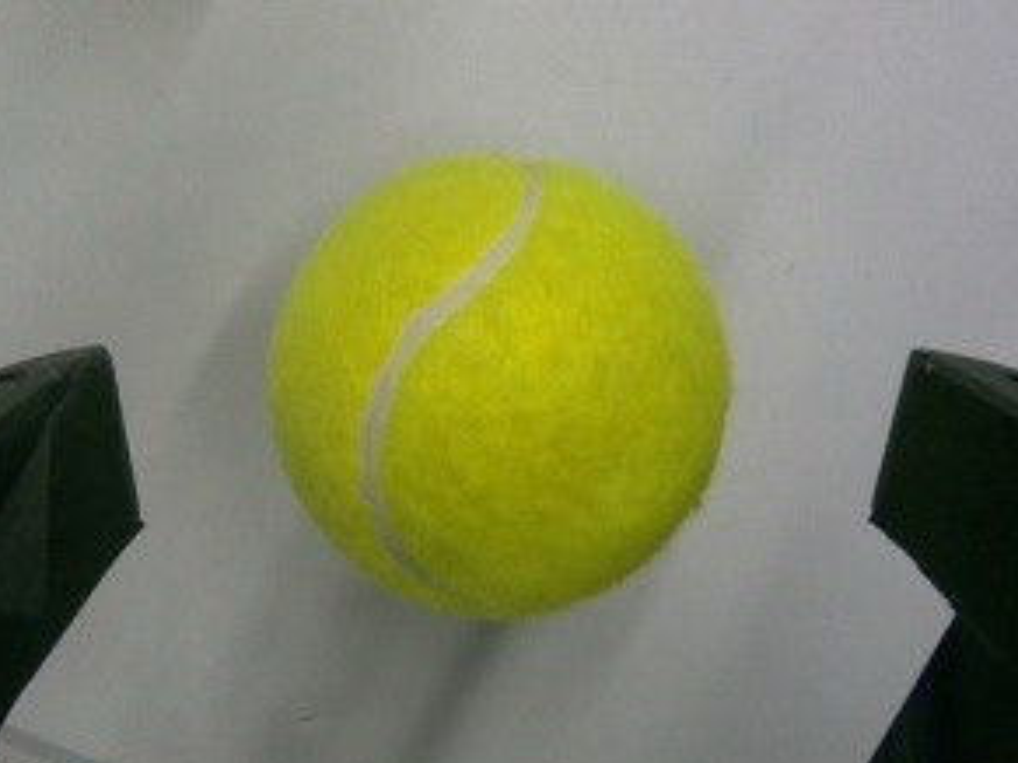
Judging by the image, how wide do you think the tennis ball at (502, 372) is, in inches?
Maybe 2.4 in.
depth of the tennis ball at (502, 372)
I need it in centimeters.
I'd estimate 8.4 cm.
